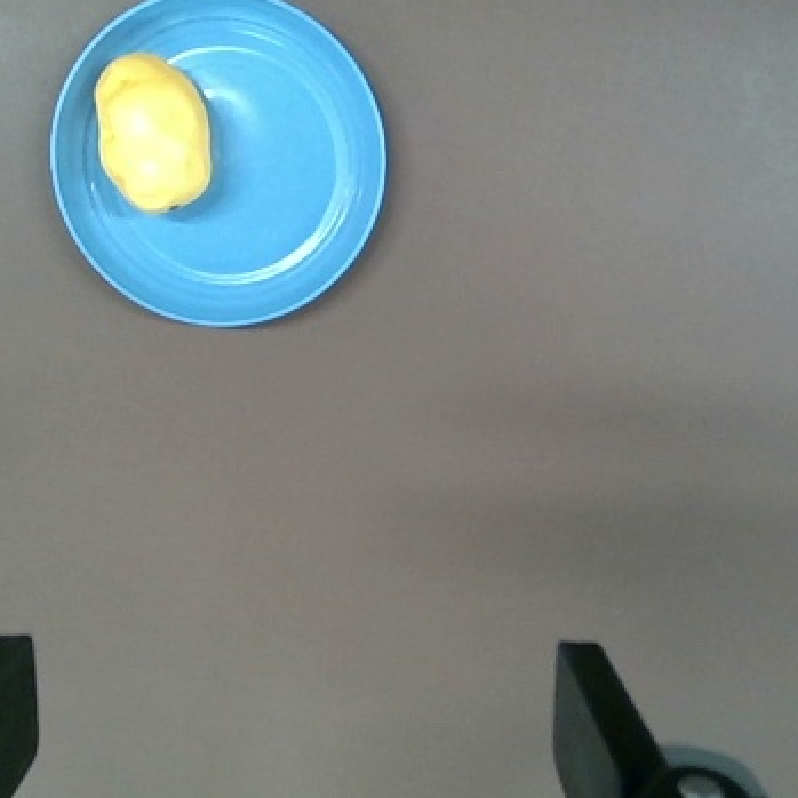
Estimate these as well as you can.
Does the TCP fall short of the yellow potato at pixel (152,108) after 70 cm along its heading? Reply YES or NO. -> NO.
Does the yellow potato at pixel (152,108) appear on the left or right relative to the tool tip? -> Left.
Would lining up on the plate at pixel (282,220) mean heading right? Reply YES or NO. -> NO.
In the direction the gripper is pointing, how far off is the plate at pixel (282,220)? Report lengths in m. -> 0.402 m.
